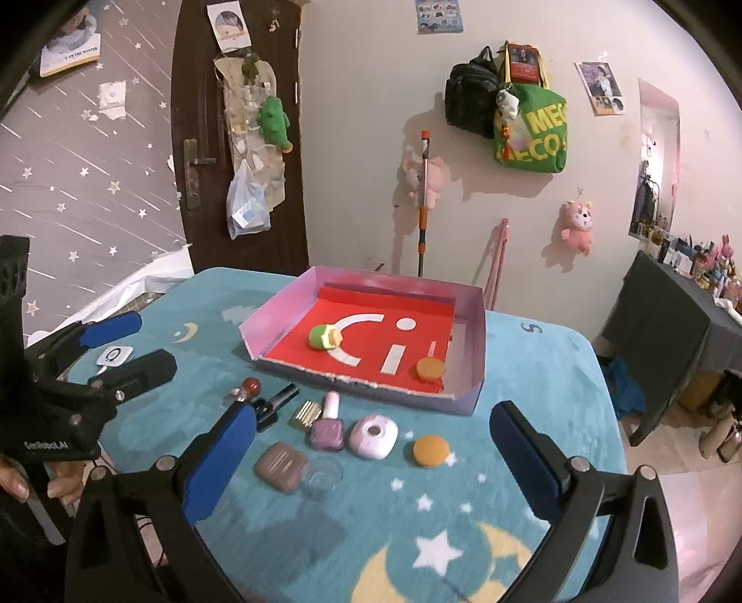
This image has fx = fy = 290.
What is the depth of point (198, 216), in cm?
84.4
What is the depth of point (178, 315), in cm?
52.1
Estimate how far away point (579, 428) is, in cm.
27.7
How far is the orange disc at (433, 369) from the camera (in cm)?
39.0
